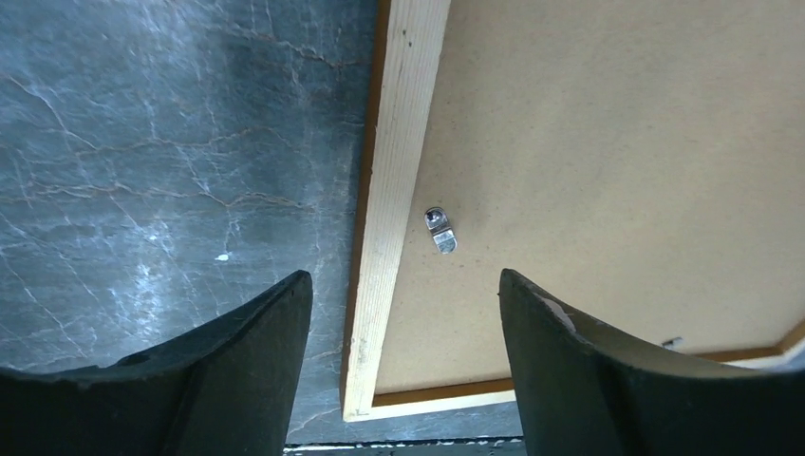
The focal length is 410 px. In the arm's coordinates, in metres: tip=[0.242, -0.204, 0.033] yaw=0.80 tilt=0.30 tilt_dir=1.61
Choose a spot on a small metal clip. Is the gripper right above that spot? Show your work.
Small metal clip: at (437, 222)
Where the gripper would land: (400, 269)
Offset right in the image: about 0.016 m
Offset up in the image: about 0.012 m
Image right, in the arm's axes = (cos(yaw), sin(yaw)) = (cos(0.80), sin(0.80)) = (0.697, 0.717)
Image up, in the arm's axes = (-sin(yaw), cos(yaw)) = (-0.717, 0.697)
Move = offset right * image right + offset up * image up = 0.016 * (0.697, 0.717) + 0.012 * (-0.717, 0.697) = (0.003, 0.020) m
Target = tip + move = (0.242, -0.204) + (0.003, 0.020) = (0.245, -0.184) m
Length of the move = sqrt(0.003^2 + 0.020^2) = 0.02022 m
Lined up (within 0.02 m)? 0.02022 >= 0.02, so no
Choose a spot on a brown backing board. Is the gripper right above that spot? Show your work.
Brown backing board: at (613, 161)
Where the gripper would land: (400, 269)
Offset right in the image: about 0.087 m
Offset up in the image: about 0.030 m
Image right, in the arm's axes = (cos(yaw), sin(yaw)) = (cos(0.80), sin(0.80)) = (0.697, 0.717)
Image up, in the arm's axes = (-sin(yaw), cos(yaw)) = (-0.717, 0.697)
Move = offset right * image right + offset up * image up = 0.087 * (0.697, 0.717) + 0.030 * (-0.717, 0.697) = (0.039, 0.083) m
Target = tip + move = (0.242, -0.204) + (0.039, 0.083) = (0.281, -0.121) m
Length of the move = sqrt(0.039^2 + 0.083^2) = 0.092 m
Lined up (within 0.02 m)? 0.092 >= 0.02, so no
